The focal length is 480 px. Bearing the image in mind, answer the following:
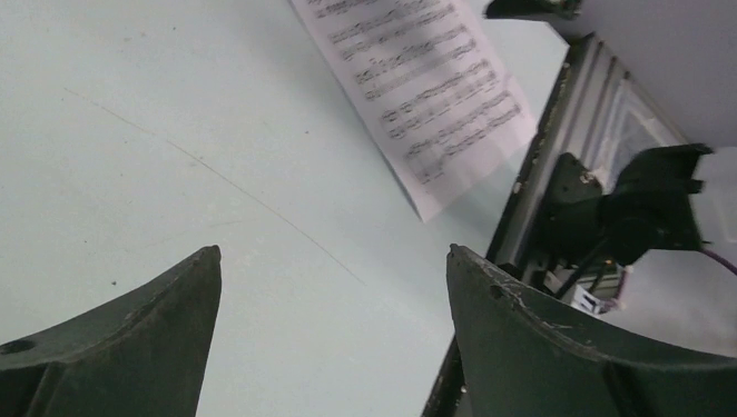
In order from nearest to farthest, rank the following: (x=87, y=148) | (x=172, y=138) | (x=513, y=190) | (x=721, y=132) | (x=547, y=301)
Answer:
(x=547, y=301)
(x=87, y=148)
(x=172, y=138)
(x=513, y=190)
(x=721, y=132)

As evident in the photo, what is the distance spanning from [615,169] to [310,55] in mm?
408

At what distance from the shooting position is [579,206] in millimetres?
478

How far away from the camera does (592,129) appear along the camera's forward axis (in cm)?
59.4

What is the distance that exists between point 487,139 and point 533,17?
12.6 centimetres

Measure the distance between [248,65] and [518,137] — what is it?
29.9 centimetres

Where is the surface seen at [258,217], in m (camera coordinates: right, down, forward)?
(-0.082, 0.006, 0.352)

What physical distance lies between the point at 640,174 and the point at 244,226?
1.086 ft

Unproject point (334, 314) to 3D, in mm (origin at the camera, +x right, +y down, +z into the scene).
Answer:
(-26, 80, 367)

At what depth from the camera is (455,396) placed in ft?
1.338

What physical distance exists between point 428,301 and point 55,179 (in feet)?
0.969

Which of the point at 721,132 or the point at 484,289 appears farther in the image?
the point at 721,132

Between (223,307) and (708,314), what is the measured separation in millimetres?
606

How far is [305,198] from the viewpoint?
375 millimetres

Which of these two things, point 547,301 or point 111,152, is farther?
point 111,152

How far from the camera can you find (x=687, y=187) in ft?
1.235

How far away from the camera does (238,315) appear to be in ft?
1.078

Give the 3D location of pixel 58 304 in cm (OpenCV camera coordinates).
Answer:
(-18.5, 5.7, 27.4)

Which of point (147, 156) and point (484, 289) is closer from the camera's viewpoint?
point (484, 289)

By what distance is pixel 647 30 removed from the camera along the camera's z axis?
0.614 metres

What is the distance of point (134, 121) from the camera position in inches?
12.58

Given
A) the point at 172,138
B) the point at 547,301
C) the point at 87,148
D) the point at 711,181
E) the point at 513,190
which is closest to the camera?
the point at 547,301

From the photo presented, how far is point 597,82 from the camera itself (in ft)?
2.049
